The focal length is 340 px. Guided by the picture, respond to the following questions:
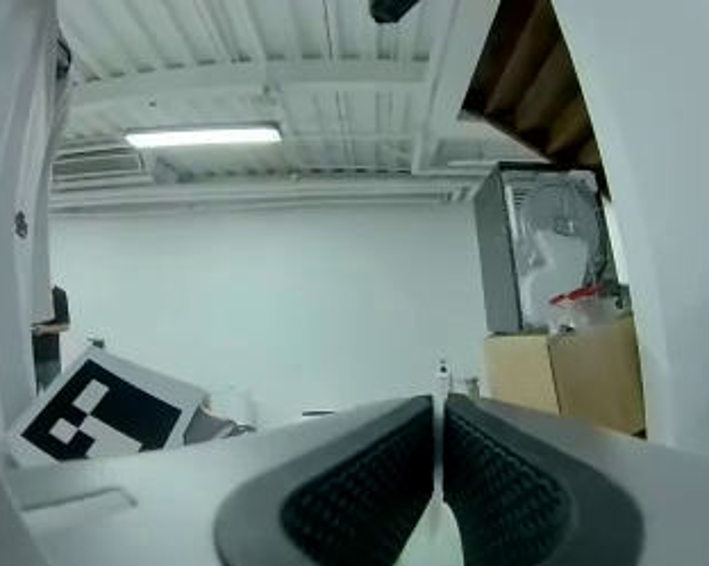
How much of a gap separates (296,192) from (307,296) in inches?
39.33

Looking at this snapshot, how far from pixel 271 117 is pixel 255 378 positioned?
230.8 cm

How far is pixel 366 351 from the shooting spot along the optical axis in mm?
3250

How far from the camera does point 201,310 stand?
11.355 ft

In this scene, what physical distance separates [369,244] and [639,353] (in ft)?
9.602

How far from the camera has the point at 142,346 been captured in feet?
11.336

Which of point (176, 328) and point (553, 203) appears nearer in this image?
point (553, 203)

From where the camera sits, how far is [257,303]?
3425mm

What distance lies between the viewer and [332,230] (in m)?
3.483

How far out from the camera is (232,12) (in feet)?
5.236

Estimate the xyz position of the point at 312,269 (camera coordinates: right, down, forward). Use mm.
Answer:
(-411, -129, 3431)

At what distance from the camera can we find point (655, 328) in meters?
0.531

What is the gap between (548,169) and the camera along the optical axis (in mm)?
1460

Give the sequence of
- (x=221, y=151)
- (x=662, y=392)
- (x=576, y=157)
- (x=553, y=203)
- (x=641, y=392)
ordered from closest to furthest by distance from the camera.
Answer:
(x=662, y=392), (x=641, y=392), (x=553, y=203), (x=576, y=157), (x=221, y=151)

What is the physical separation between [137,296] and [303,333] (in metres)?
1.832

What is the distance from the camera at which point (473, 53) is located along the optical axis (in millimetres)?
1519

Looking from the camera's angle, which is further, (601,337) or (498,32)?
(498,32)

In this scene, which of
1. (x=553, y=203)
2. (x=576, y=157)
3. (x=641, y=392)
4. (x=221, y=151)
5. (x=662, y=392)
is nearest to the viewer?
(x=662, y=392)

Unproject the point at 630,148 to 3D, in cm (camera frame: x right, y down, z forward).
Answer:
(60.2, -29.1, 56.2)

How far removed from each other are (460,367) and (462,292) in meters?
0.723

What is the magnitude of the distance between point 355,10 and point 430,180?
1811mm

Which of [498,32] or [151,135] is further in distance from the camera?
[151,135]

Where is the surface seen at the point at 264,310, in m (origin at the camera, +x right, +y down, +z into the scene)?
(-0.862, 0.266, 3.408)
